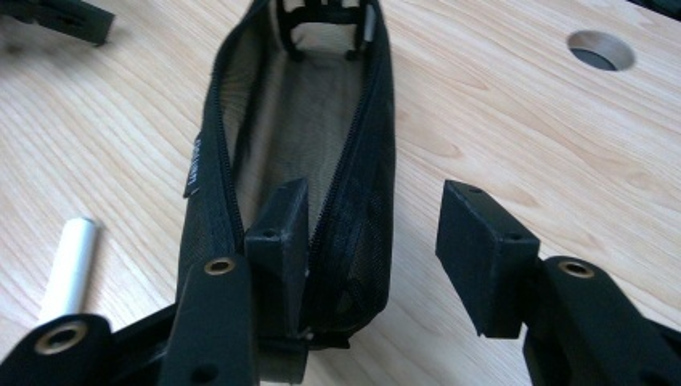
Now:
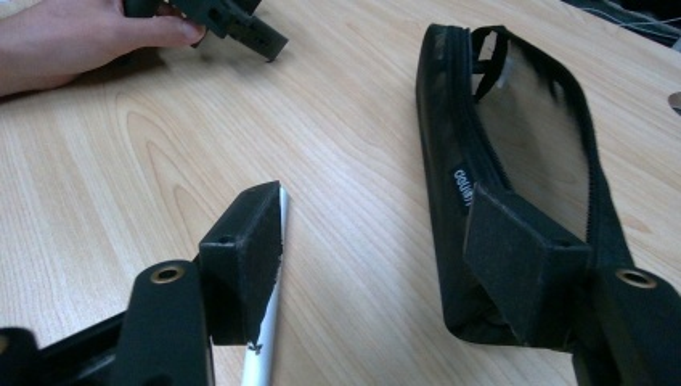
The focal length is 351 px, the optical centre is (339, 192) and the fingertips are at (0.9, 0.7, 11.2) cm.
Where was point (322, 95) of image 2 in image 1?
[161, 84]
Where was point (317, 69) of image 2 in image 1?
[159, 50]
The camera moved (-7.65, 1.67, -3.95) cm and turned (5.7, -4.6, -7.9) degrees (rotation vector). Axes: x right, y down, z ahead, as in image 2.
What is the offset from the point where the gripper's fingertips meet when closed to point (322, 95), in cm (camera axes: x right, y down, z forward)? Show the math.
Same point in image 1: (161, 84)
Lens distortion: small
With the camera's turn undone = (161, 84) rotated by (-5.7, 4.6, 7.9) degrees = (212, 104)
Parallax in x = 212 - 322 = -110 px
Pixels from centre = 212 - 339 = -127 px
Depth = (focal length * move right - pixels from centre * move ahead) / parallax = (351 * (-7.65) - (-127) * (-3.95)) / (-110) = (-2685.15 - 501.65) / (-110) = -3186.8 / (-110) = 29.0 cm
Right of the camera = (x - centre x) * depth / focal length = (322 - 339) * 29.0 / 351 = -1.4 cm
Down from the camera = (y - centre y) * depth / focal length = (95 - 192) * 29.0 / 351 = -8.0 cm
From the fingertips = (right, down, depth) - fingertips = (-1.4, -8.0, 29.0) - (0.9, 0.7, 11.2) = (-2.3, -8.7, 17.8) cm
Would the fingertips close on that exact spot? no
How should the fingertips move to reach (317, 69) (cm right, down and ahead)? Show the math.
Same point in image 1: (159, 50)
Lens distortion: small
With the camera's turn undone = (159, 50) rotated by (-5.7, 4.6, 7.9) degrees = (216, 74)
Parallax in x = 216 - 317 = -101 px
Pixels from centre = 216 - 339 = -123 px
Depth = (focal length * move right - pixels from centre * move ahead) / parallax = (351 * (-7.65) - (-123) * (-3.95)) / (-101) = (-2685.15 - 485.85) / (-101) = -3171 / (-101) = 31.4 cm
Right of the camera = (x - centre x) * depth / focal length = (317 - 339) * 31.4 / 351 = -2.0 cm
Down from the camera = (y - centre y) * depth / focal length = (69 - 192) * 31.4 / 351 = -11.0 cm
From the fingertips = (right, down, depth) - fingertips = (-2.0, -11.0, 31.4) - (0.9, 0.7, 11.2) = (-2.9, -11.7, 20.2) cm
Would the fingertips close on that exact spot? no
